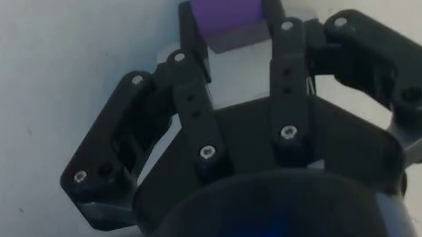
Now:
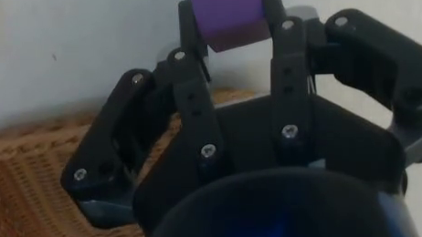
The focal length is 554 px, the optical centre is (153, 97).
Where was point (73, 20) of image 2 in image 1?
[40, 175]
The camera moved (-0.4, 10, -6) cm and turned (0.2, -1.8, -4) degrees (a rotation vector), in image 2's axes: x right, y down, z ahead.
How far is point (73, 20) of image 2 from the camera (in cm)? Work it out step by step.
Match in image 1: (40, 175)
Lens distortion: small
With the camera's turn undone = (40, 175) rotated by (-0.2, 1.8, 4) degrees = (53, 169)
Shift in y = 169 - 20 = 149 px
Pixels from centre = 169 - 97 = 72 px
Depth = (focal length * move down - pixels from centre * move ahead) / shift = (554 * 10 - 72 * (-6)) / 149 = (5540 - (-432)) / 149 = 5972 / 149 = 40.1 cm
